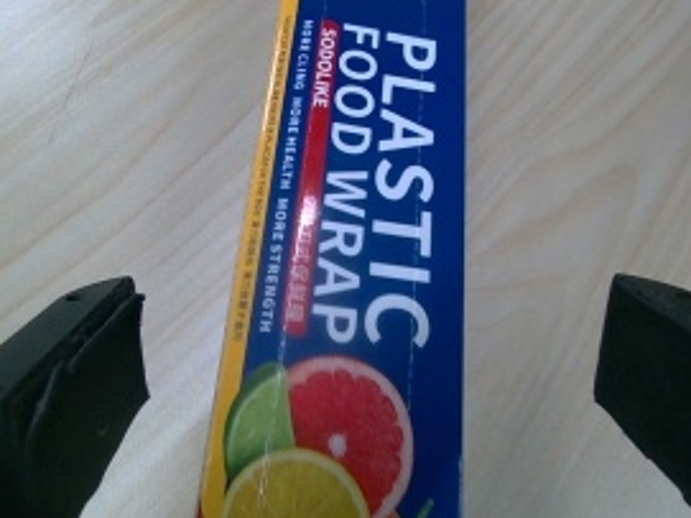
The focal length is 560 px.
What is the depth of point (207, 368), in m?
0.167
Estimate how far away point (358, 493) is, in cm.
10.8
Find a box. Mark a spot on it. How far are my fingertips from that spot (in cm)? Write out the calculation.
Where the fingertips would meet: at (363, 305), depth ≈ 11.4 cm
Box: at (332, 491), depth ≈ 10.7 cm
Forward = object depth - fingertip depth = 10.7 - 11.4 = -0.7 cm
Right of the fingertips ≈ -0.6 cm
Down from the fingertips ≈ 3.6 cm
Distance = √(forward² + right² + down²) = √((-0.7)² + (-0.6)² + 3.6²) = 3.7 cm
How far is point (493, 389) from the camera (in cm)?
17.2
